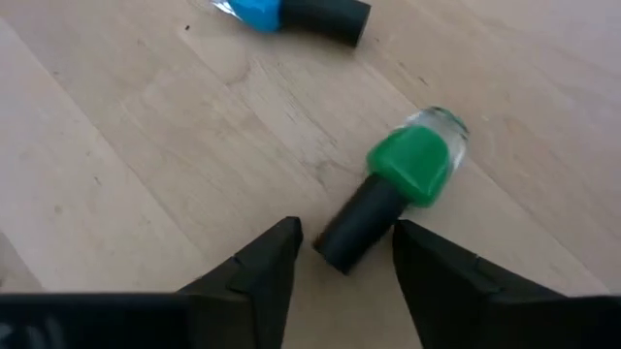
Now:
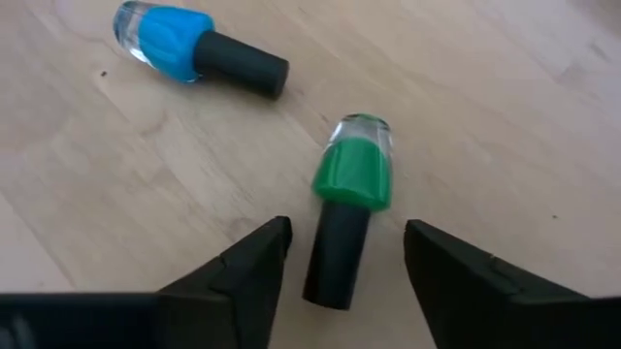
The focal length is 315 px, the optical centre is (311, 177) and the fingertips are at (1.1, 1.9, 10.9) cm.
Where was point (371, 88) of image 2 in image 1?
[447, 35]
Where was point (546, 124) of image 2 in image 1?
out of view
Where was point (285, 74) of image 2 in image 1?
[367, 19]
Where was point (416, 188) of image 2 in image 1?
[495, 130]
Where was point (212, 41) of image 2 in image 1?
out of view
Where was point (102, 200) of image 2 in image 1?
[194, 144]
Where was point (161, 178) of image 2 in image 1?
[248, 124]
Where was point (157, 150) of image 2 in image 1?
[243, 98]
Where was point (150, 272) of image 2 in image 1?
[243, 211]
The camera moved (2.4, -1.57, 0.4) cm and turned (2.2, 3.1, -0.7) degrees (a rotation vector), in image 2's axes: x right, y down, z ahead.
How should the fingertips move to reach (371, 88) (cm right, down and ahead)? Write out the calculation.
Match in image 1: (447, 35)
Lens distortion: small
With the camera's turn undone = (447, 35) rotated by (-2.2, -3.1, 0.7) degrees = (427, 54)
Disparity in x = 427 - 371 = 56 px
Pixels from centre = 427 - 311 = 116 px
Depth = (focal length * move right - pixels from centre * move ahead) / disparity = (315 * 2.4 - 116 * 0.4) / 56 = (756 - 46.4) / 56 = 709.6 / 56 = 12.7 cm
Right of the camera = (x - centre x) * depth / focal length = (371 - 311) * 12.7 / 315 = 2.4 cm
Down from the camera = (y - centre y) * depth / focal length = (88 - 177) * 12.7 / 315 = -3.6 cm
From the fingertips = (right, down, depth) - fingertips = (2.4, -3.6, 12.7) - (1.1, 1.9, 10.9) = (1.3, -5.5, 1.8) cm
Between the fingers? no
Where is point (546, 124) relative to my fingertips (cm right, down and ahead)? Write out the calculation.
Match in image 1: out of view, so can't triangulate
Depth by eye ~ 12.7 cm
Right of the camera = (x - centre x) * depth / focal length = (546 - 311) * 12.7 / 315 = 9.5 cm
Down from the camera = (y - centre y) * depth / focal length = (124 - 177) * 12.7 / 315 = -2.1 cm
From the fingertips = (right, down, depth) - fingertips = (9.5, -2.1, 12.7) - (1.1, 1.9, 10.9) = (8.4, -4.0, 1.8) cm
Between the fingers? no
